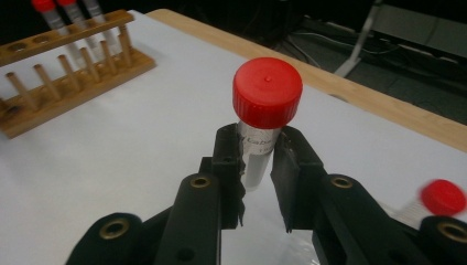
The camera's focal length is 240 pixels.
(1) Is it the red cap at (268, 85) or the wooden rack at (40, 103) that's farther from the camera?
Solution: That's the wooden rack.
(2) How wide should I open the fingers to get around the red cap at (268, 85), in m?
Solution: 0.020 m
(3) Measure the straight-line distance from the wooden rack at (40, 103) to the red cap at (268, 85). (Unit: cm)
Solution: My estimate is 39.5 cm.
